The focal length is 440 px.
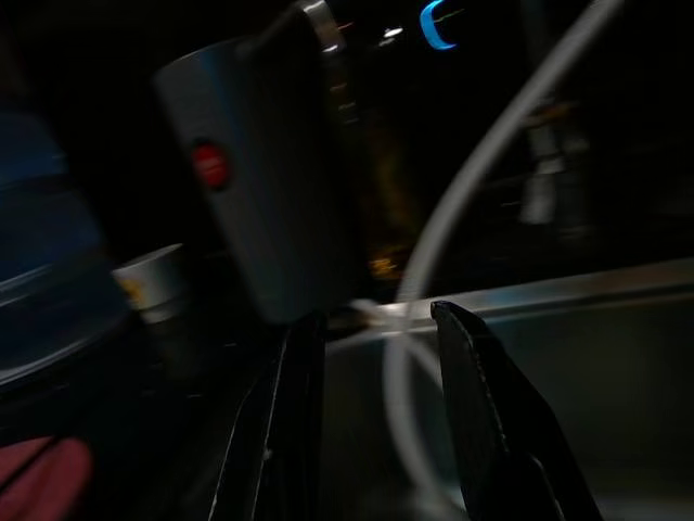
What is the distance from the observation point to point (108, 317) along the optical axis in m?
0.57

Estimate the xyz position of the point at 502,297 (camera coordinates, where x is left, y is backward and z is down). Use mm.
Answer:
(-131, -362, 37)

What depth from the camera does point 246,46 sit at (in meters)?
0.34

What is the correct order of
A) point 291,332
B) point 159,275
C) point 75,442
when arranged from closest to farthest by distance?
1. point 291,332
2. point 75,442
3. point 159,275

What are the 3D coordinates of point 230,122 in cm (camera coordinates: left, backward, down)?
(9.4, -36.1, -10.8)

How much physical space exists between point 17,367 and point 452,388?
0.58 meters

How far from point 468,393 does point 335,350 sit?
1.084ft

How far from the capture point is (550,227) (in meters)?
0.38

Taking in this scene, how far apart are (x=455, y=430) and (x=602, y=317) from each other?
29.5cm

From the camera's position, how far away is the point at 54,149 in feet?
1.87

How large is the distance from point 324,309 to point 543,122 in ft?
0.79

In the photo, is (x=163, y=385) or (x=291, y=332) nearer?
(x=291, y=332)

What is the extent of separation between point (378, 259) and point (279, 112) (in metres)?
0.16

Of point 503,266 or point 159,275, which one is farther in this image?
point 159,275

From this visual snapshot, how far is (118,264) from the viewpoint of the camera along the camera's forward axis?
613 mm

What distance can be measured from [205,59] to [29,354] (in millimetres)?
404

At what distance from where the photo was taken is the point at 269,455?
63 mm

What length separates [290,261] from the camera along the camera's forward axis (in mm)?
393

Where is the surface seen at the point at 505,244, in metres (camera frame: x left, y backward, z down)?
(-0.151, -0.409, -0.008)

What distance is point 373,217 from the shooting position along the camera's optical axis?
41.1cm

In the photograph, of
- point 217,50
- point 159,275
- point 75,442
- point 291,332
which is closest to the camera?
point 291,332

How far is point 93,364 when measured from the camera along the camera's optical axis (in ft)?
1.57

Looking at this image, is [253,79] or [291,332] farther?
[253,79]
